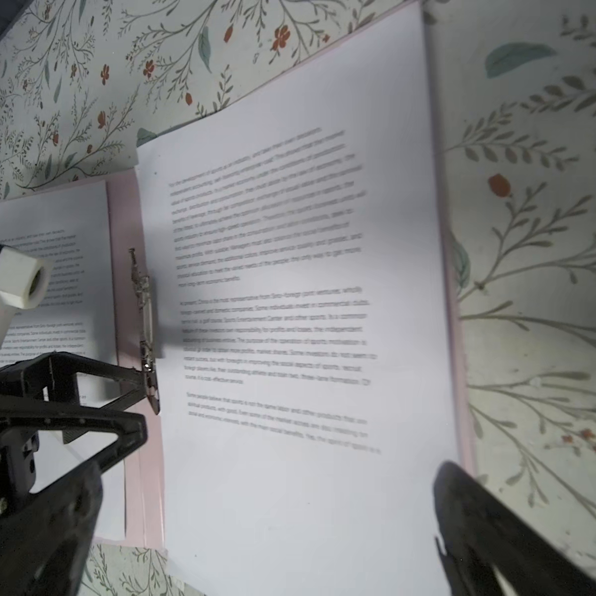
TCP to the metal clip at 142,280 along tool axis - 19.5 cm
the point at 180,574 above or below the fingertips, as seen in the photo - below
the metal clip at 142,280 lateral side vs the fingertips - left
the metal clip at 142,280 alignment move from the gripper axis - 10.5 cm to the left; 3.2 cm down
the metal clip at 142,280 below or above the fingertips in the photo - above
